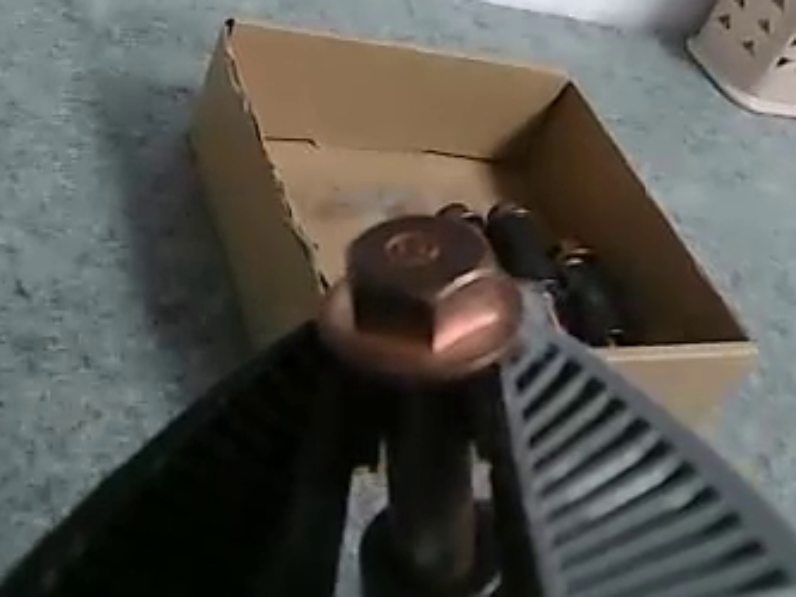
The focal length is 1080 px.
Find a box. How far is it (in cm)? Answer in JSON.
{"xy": [323, 137], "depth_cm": 42.1}
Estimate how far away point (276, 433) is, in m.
0.108
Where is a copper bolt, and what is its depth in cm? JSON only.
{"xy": [424, 306], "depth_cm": 11.3}
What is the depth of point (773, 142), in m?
0.623
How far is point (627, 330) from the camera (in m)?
0.401
